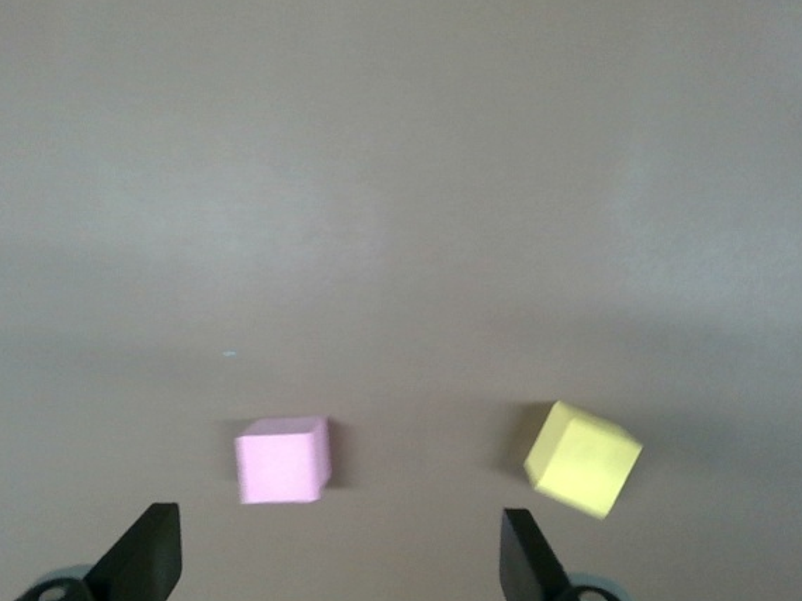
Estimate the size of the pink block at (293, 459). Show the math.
True size: about 7.8 cm
Opposite edges: (238, 462), (328, 458)
Size in pixels = sqrt((328 - 238)^2 + (462 - 458)^2) = 90 px
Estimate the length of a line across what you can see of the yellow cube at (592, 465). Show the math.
True size: about 7.6 cm
Opposite edges: (536, 438), (623, 480)
Size in pixels = sqrt((623 - 536)^2 + (480 - 438)^2) = 97 px
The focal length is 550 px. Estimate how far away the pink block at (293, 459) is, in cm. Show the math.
Depth = focal length * true size / size in pixels = 550 * 7.8 / 90 = 47.7 cm
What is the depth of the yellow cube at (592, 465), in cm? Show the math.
Depth = focal length * true size / size in pixels = 550 * 7.6 / 97 = 43.1 cm
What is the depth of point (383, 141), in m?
0.478
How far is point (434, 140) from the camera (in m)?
0.473
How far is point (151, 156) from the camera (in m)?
0.500
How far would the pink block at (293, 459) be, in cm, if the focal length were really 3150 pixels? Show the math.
Depth = focal length * true size / size in pixels = 3150 * 7.8 / 90 = 273.0 cm
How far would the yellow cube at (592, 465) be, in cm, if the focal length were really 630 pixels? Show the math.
Depth = focal length * true size / size in pixels = 630 * 7.6 / 97 = 49.4 cm
